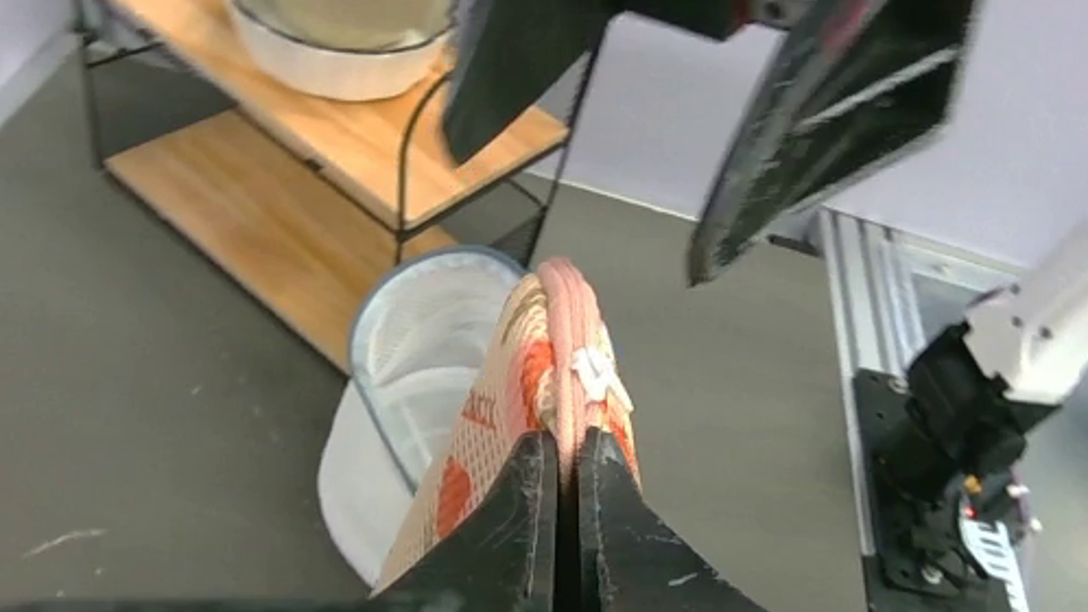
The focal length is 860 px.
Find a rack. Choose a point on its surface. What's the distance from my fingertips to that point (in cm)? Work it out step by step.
Where the fingertips would meet: at (571, 454), depth ≈ 14.9 cm
Rack: at (304, 195), depth ≈ 67.8 cm
Ahead = object depth - fingertip depth = 67.8 - 14.9 = 52.9 cm
Right of the fingertips ≈ -20.9 cm
Down from the fingertips ≈ -13.7 cm
Straight-line distance = √(ahead² + right² + down²) = √(52.9² + (-20.9)² + (-13.7)²) = 58.5 cm
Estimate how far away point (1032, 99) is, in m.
0.771
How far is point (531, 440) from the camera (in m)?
0.139
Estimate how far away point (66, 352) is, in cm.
55.2
